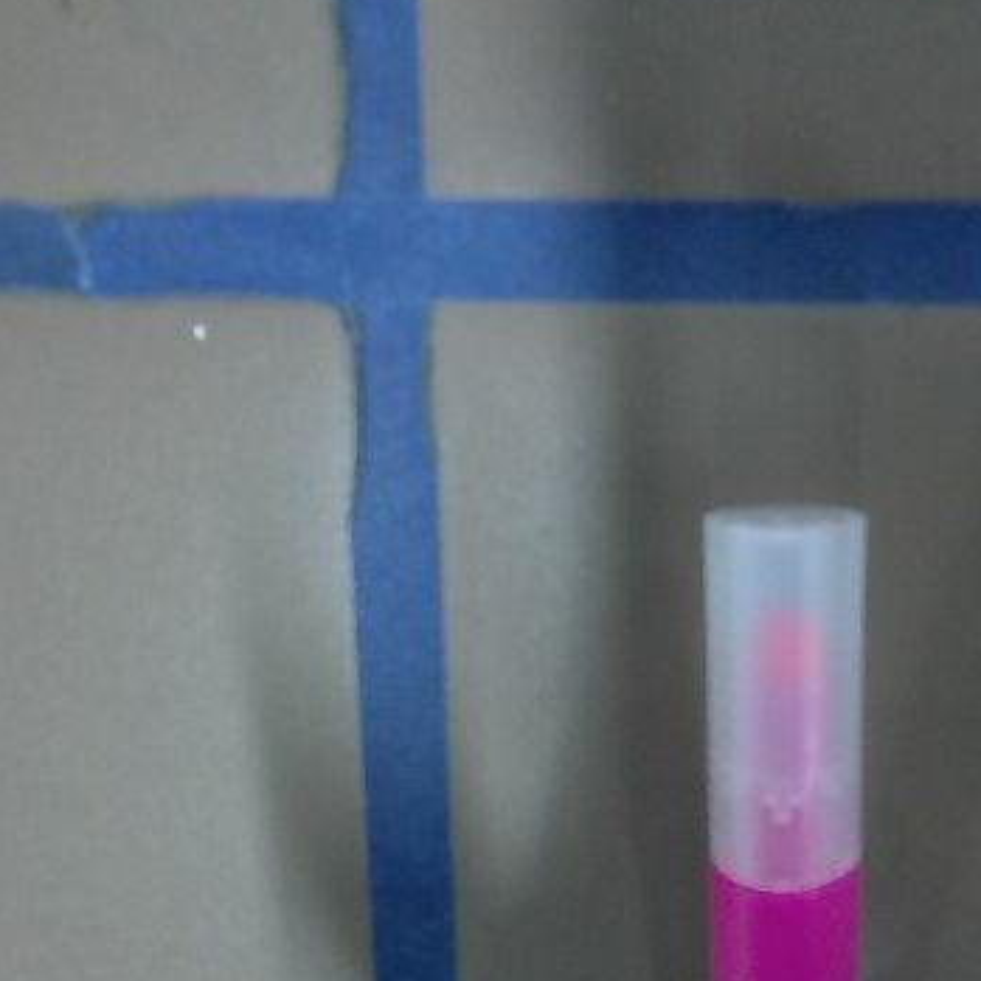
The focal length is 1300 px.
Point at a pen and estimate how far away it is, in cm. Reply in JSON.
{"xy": [785, 563], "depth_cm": 12.6}
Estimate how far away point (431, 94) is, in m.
0.131
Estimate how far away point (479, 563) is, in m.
0.143
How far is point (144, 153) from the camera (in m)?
0.133
